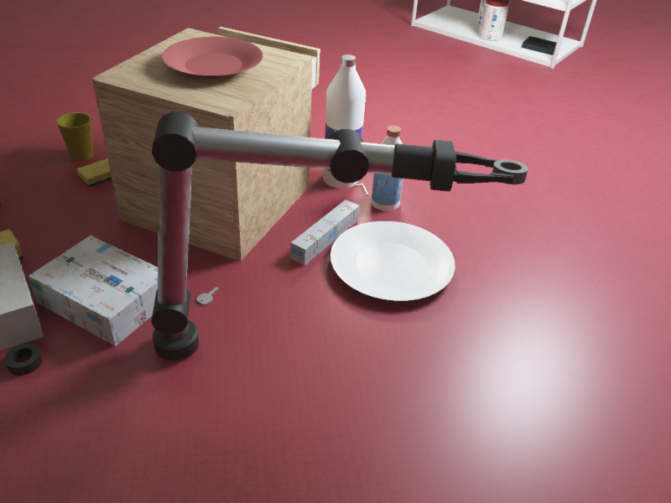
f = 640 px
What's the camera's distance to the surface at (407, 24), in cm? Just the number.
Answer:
247
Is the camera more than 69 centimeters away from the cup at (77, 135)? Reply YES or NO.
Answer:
YES
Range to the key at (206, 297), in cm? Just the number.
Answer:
123
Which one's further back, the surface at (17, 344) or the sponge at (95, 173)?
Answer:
sponge at (95, 173)
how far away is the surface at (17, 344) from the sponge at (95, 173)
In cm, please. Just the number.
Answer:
53
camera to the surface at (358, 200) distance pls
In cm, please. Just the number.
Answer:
152
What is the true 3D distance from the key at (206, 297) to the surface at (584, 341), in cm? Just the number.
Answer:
72
